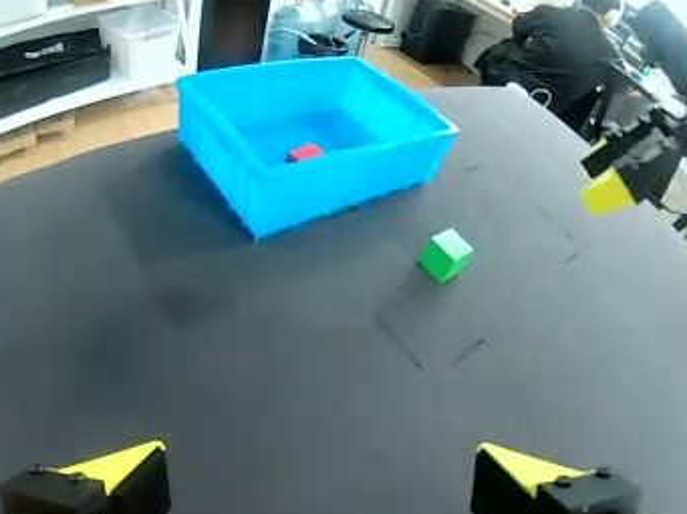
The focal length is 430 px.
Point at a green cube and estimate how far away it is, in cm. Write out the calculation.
Position in the image: (444, 254)
Edges: (427, 275), (461, 237)
Span in pixels = √((461 − 427)² + (275 − 237)²) = 51 px
True span ≈ 4.3 cm
Distance = focal length × true span ÷ span in pixels = 430 × 4.3 ÷ 51 = 36.3 cm
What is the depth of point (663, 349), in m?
0.37
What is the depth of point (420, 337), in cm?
31.0
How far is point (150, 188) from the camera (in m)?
0.35
